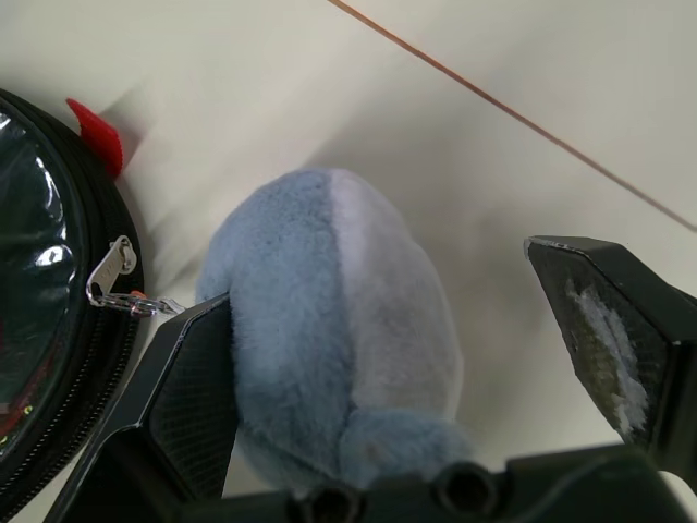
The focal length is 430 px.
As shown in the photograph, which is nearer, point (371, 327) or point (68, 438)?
point (371, 327)

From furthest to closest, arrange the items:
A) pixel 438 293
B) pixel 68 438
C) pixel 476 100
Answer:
1. pixel 476 100
2. pixel 68 438
3. pixel 438 293

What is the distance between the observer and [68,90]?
0.528ft

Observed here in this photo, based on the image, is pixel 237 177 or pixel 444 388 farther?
pixel 237 177

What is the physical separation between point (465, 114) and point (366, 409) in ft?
0.424

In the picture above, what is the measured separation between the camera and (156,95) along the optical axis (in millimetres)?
160

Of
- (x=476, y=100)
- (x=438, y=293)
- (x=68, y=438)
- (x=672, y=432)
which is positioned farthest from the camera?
(x=476, y=100)

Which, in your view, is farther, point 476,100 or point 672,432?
point 476,100

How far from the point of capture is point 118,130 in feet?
0.515

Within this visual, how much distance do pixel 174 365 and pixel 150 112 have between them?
125mm

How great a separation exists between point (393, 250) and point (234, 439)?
46mm

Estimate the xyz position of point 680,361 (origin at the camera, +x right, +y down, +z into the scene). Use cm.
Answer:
(4.6, 1.4, 5.8)

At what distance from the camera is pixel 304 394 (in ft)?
0.237

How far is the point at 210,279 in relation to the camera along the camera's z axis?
95 mm

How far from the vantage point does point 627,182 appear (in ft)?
0.512

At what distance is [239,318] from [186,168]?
89 mm

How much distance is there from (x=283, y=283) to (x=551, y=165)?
0.401ft

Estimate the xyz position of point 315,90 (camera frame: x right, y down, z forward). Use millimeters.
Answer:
(-10, -65, 162)

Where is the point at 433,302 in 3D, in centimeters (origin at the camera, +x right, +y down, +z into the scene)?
(1.8, 0.8, 8.6)

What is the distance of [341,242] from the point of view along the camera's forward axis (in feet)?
0.264

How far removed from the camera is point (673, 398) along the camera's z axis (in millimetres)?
60

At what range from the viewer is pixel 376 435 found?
66 millimetres
